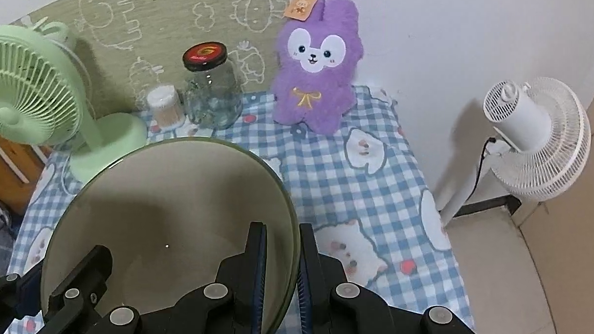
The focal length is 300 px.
Input: Would carrying the green fan to the purple plush toy move it farther from the camera or closer to the camera?
Output: farther
Input: Is the purple plush toy over 0.07 m wide?
Output: yes
Input: Relative position in the image: is the purple plush toy right or left of the green fan?
Output: right
Input: right or left: where does the cream plate at [170, 210] have to go to get to the green fan?
Output: left
Input: For the green fan to reach the cream plate at [170, 210], which vertical direction in the image does it need to move?
Output: down
Input: Camera-relative depth: does the cream plate at [170, 210] move closer or farther to get to the green fan?
Output: farther
Input: Moving the cream plate at [170, 210] toward the purple plush toy: up or down, as seen in the picture?
Output: up
